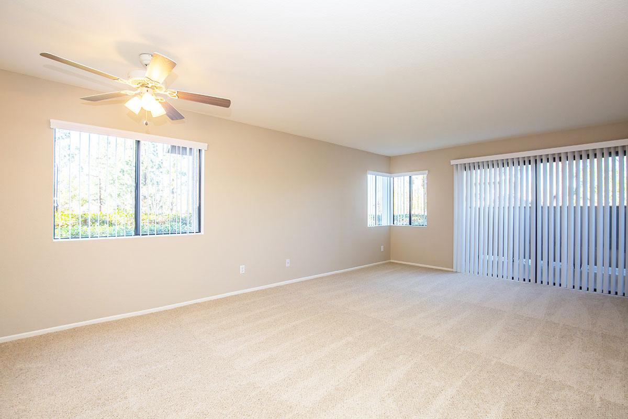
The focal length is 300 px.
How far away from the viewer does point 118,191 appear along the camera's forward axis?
11.4 ft

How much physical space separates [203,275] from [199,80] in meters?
2.50

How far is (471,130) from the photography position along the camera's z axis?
4.88 meters

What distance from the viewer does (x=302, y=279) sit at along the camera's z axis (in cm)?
530

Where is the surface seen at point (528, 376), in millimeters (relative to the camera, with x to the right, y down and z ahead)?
(1646, 1277, 2301)

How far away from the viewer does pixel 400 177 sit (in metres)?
7.12

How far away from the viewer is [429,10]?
1.94 m

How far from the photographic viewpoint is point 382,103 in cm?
367

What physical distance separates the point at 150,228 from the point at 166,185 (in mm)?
566

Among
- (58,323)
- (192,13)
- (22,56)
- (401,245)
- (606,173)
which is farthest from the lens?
(401,245)

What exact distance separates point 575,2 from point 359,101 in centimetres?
205

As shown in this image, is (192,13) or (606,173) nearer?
(192,13)

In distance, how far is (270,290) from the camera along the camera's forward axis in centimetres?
469

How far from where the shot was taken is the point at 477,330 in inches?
125

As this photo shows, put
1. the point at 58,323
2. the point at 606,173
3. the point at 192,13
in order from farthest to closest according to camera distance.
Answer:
the point at 606,173
the point at 58,323
the point at 192,13

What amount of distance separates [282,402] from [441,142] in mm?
5225

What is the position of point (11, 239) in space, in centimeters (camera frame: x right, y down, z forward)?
(-290, 29, 288)

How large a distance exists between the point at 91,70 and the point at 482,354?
3.75 m

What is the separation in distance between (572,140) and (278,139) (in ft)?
15.4

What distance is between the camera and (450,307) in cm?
391

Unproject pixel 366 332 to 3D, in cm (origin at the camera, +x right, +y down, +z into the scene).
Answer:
(54, 127, 310)

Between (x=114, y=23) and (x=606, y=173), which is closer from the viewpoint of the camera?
(x=114, y=23)
